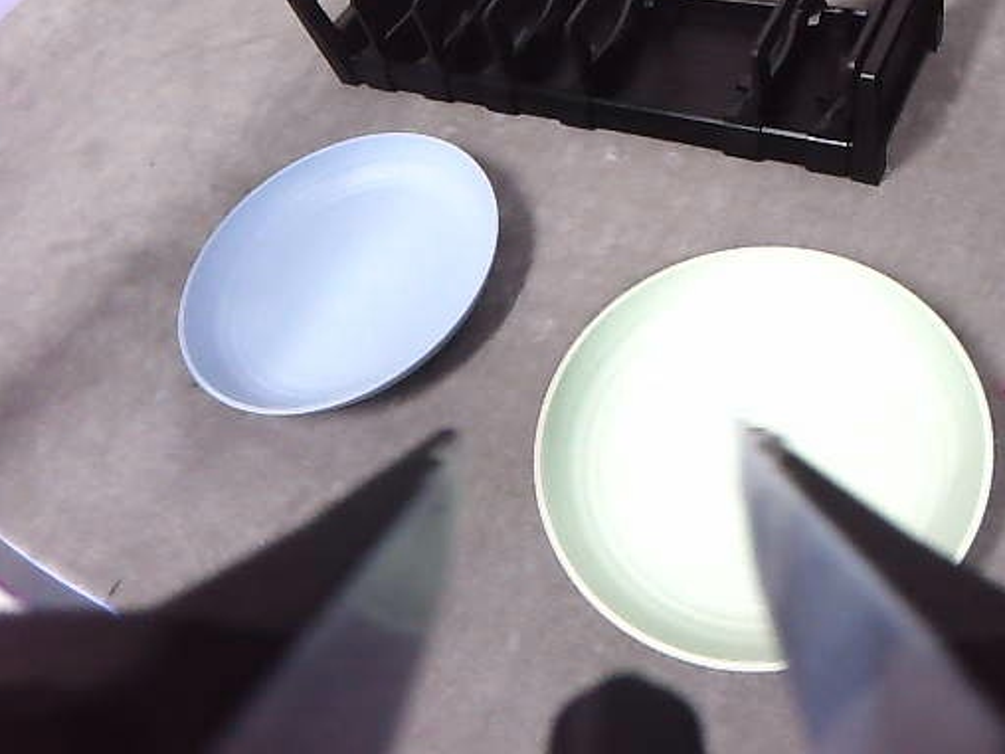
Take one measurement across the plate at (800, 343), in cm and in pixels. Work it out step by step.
Actual size ≈ 20.0 cm
Opposite edges: (562, 565), (949, 329)
Size in pixels = √((949 - 562)² + (565 - 329)²) = 453 px
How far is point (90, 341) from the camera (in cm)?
57.3
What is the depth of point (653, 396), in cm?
44.7
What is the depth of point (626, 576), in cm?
39.6
